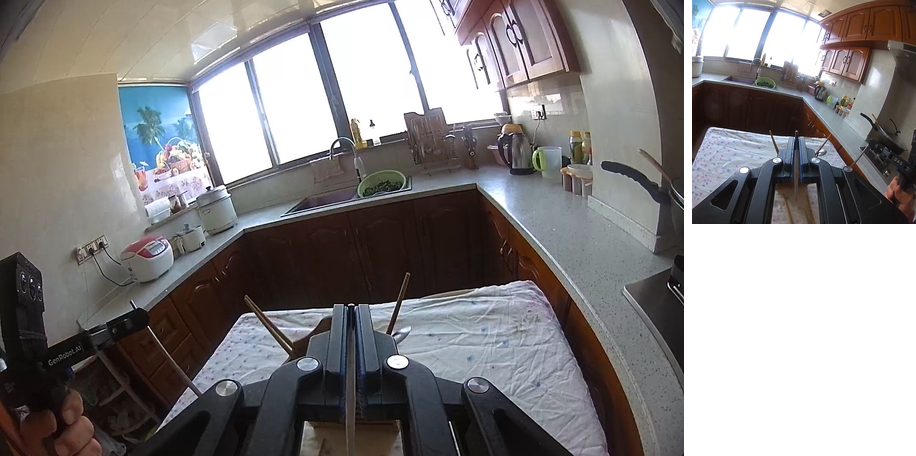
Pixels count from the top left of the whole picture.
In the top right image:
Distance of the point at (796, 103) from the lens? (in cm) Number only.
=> 147.1
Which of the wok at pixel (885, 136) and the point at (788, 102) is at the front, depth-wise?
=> wok at pixel (885, 136)
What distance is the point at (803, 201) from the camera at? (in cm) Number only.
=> 28.9
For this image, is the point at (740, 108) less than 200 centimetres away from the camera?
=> Yep
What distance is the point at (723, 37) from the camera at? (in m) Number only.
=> 1.177
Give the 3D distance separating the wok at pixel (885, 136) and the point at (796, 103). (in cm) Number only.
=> 116.8
